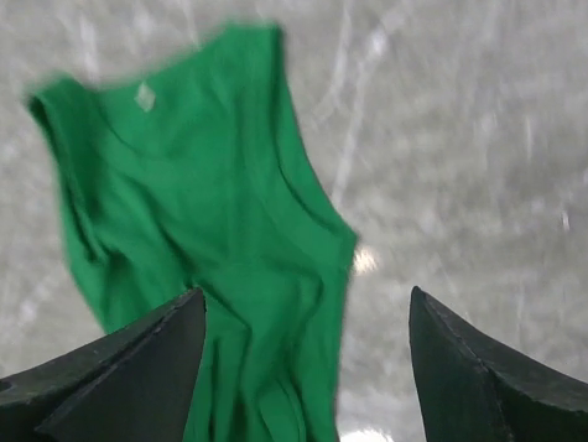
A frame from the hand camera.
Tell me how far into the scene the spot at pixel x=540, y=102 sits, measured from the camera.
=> 32.1 cm
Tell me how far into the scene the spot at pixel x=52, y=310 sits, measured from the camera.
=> 44.2 cm
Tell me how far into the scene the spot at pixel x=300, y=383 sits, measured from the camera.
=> 33.6 cm
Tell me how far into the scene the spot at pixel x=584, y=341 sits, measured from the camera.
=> 28.8 cm
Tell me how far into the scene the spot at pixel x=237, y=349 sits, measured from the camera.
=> 33.1 cm
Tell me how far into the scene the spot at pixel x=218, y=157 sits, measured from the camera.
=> 39.8 cm
